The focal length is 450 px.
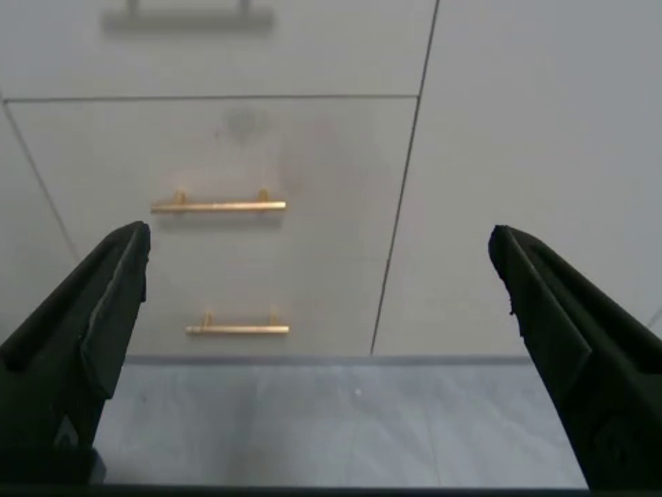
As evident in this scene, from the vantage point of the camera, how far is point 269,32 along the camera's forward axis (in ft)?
1.395

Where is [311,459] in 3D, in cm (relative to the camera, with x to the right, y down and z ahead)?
(-3.5, 35.5, 75.8)

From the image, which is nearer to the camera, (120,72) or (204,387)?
(120,72)

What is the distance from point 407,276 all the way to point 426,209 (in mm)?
136

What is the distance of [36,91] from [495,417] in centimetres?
84.0

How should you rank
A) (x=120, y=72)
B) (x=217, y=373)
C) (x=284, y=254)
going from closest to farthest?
(x=120, y=72)
(x=284, y=254)
(x=217, y=373)

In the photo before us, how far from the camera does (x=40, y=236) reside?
0.579 metres

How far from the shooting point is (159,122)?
0.478 meters

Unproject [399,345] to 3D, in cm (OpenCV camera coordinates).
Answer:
(12.3, 17.7, 83.7)

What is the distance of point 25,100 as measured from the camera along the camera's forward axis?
44.2 cm

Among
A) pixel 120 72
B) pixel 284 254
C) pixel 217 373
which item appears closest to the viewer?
pixel 120 72

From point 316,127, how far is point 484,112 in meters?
0.187

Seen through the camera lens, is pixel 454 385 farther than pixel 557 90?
Yes

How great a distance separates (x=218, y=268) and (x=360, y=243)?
21.1 centimetres

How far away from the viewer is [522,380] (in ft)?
2.840

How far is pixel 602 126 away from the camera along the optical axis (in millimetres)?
539

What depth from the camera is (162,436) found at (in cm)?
76.7

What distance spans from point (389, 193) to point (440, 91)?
0.142 metres

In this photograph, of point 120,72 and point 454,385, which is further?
point 454,385

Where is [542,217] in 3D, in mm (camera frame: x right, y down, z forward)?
(285, -42, 636)

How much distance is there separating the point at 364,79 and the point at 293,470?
61.6 cm

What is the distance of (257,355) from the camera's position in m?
0.842

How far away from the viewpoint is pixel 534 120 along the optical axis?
527mm
